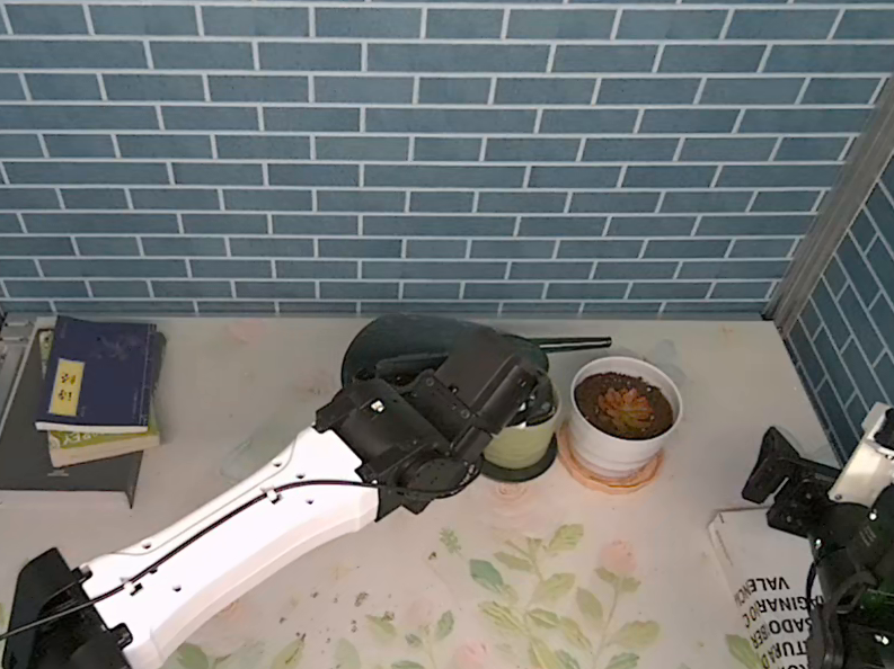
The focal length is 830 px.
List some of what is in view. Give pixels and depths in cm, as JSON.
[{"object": "dark blue book", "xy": [83, 349], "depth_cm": 108.7}]
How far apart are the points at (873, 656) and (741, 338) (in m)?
0.727
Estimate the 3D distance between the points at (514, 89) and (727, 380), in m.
0.521
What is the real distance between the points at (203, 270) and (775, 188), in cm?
79.4
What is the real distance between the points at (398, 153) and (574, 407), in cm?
38.5
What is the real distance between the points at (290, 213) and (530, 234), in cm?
33.5
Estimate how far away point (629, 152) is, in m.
1.057
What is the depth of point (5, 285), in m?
1.222
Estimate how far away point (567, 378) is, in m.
1.009
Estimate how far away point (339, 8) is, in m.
0.910
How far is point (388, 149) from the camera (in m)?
1.045
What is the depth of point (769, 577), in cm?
92.5
